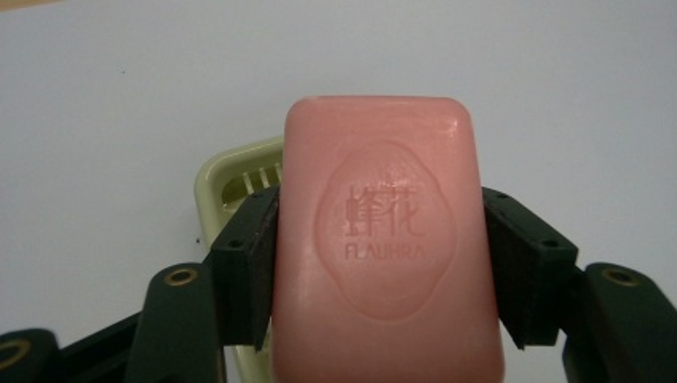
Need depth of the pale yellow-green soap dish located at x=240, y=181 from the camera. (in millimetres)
180 millimetres.

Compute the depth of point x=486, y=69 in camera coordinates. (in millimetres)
257 millimetres.

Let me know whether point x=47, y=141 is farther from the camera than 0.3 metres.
No.

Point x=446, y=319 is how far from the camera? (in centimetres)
6.7 centimetres.

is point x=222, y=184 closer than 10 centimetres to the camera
No.

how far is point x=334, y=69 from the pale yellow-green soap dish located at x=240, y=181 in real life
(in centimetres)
11.5 centimetres.

